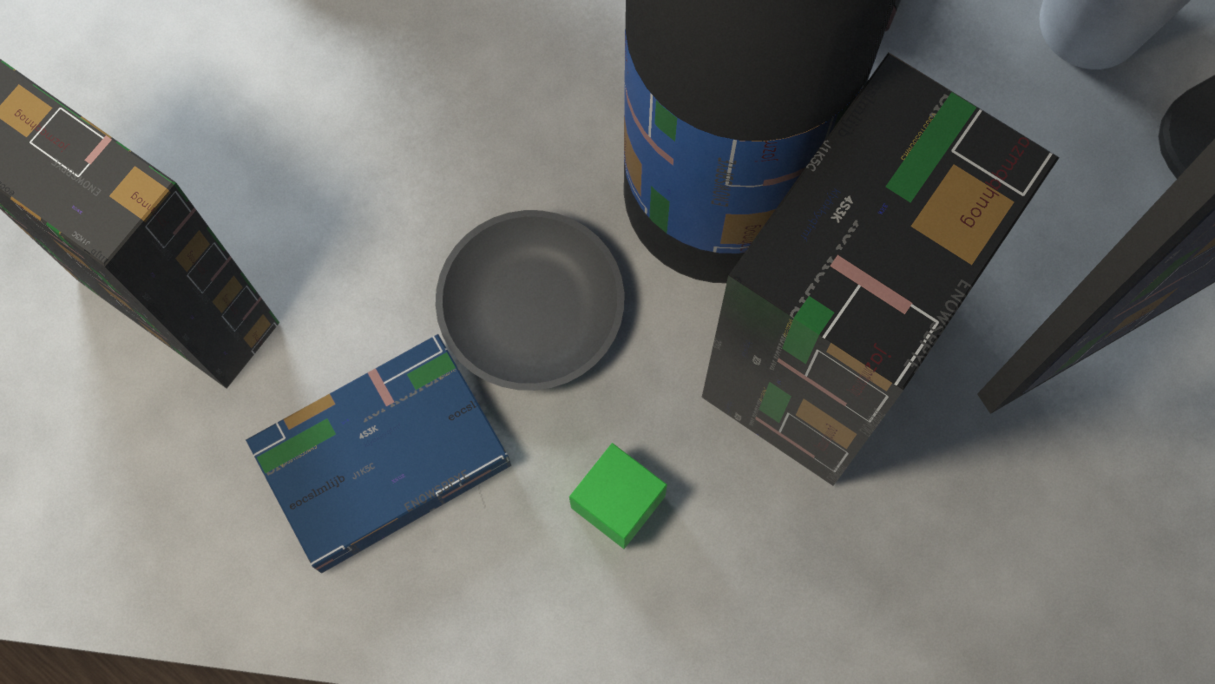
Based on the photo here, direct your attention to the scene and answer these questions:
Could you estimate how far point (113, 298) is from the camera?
617 mm

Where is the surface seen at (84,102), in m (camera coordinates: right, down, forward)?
(-0.236, -0.108, 0.695)

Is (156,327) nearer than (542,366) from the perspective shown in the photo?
Yes

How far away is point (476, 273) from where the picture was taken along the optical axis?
66.6 cm

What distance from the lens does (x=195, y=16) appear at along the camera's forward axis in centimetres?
70.7

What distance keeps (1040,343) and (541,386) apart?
0.25 metres

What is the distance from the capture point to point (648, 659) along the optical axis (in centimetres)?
62.7

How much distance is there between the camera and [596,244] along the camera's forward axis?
2.161 feet

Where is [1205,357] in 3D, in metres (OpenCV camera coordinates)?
(0.256, 0.007, 0.660)

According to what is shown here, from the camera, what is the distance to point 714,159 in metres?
0.54

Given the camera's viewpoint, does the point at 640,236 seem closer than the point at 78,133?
No

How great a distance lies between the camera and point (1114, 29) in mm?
650

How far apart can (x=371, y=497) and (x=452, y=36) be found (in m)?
0.22

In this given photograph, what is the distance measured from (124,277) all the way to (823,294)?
9.16 inches

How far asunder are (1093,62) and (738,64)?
0.29 m

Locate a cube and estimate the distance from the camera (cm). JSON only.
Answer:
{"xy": [618, 496], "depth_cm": 61.6}

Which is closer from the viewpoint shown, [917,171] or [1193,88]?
[917,171]

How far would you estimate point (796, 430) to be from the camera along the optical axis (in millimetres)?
606
